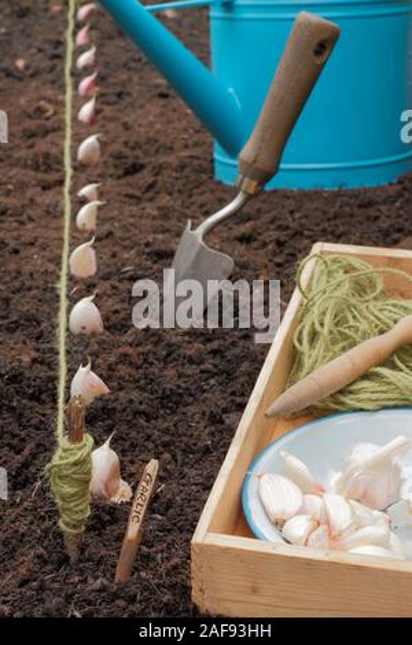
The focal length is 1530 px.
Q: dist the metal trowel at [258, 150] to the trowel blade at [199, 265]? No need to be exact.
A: 0.1 meters.
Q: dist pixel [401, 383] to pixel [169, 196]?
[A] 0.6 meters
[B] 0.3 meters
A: [A]
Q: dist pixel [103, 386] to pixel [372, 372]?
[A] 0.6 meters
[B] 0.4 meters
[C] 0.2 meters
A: [C]
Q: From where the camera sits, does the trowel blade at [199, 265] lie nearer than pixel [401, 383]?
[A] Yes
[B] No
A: [B]
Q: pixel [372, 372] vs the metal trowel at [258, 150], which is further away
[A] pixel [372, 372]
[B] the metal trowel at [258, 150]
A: [B]
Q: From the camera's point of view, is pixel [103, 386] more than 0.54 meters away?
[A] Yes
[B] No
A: [A]
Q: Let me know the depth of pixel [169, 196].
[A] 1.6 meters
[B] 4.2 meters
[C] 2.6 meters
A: [A]
